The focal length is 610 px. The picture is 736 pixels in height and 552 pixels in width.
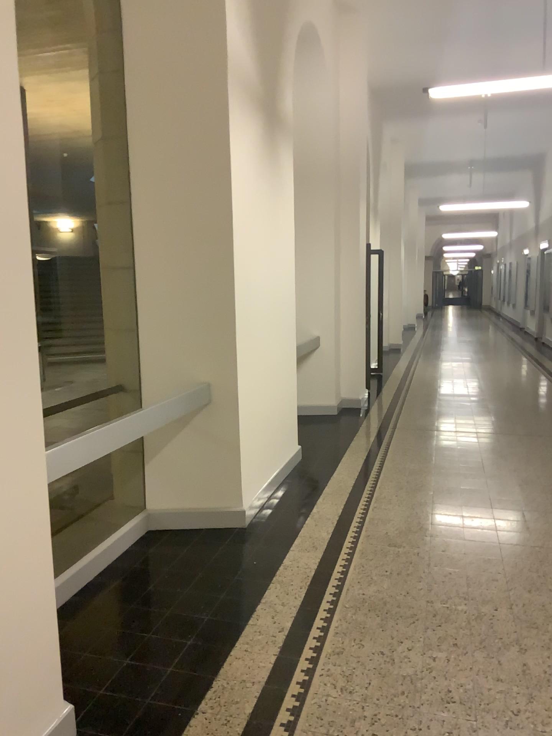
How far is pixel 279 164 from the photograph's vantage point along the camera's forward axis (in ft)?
16.0

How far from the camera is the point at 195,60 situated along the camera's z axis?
361cm

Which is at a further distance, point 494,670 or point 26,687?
point 494,670

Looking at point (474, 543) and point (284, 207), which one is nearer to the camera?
point (474, 543)

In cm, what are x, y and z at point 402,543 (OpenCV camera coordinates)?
(76, 110, 364)

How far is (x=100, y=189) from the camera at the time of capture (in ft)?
12.5

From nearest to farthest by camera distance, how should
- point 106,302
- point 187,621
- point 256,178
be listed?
point 187,621 < point 106,302 < point 256,178

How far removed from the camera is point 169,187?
3.72 metres

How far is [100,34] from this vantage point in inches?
147

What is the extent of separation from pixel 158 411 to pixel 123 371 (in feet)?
3.10

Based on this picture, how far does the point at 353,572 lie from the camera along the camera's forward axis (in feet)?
10.8

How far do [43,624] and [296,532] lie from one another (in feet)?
6.70

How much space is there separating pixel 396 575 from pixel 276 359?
2114 millimetres

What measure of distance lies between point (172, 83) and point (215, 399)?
1.94 metres

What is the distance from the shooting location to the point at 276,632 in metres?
2.74

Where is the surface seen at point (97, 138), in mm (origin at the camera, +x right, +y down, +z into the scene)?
(-1090, -1366, 3754)

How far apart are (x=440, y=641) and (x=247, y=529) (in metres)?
1.53

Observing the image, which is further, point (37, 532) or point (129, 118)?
point (129, 118)

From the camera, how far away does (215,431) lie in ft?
13.0

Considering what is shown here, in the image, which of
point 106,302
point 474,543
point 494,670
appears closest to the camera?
point 494,670

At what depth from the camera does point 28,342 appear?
1912mm

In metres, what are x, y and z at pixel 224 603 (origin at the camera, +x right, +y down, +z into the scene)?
(-0.25, 1.19, 2.99)

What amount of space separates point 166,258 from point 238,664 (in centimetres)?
232
